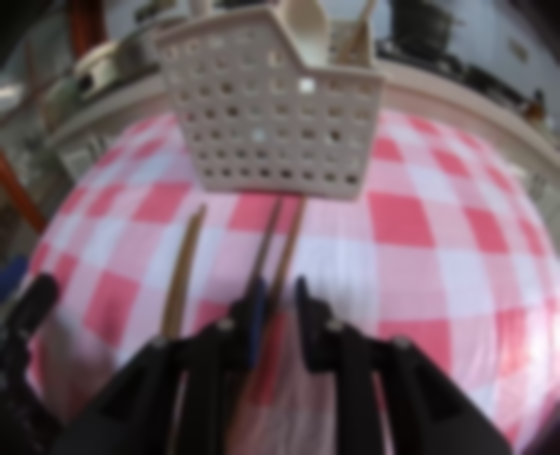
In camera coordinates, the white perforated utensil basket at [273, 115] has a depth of 12.6 centimeters.
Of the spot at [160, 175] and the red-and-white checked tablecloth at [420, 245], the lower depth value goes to the red-and-white checked tablecloth at [420, 245].
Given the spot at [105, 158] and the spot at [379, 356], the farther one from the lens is the spot at [105, 158].
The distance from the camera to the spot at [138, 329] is 11.7 centimeters.
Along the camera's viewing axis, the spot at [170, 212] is 18.4 centimeters out.
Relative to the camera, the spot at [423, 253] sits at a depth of 14.1 centimeters.
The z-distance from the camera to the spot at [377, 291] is 12.7 centimeters.
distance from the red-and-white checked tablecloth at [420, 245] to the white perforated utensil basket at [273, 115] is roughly 14.5 centimeters
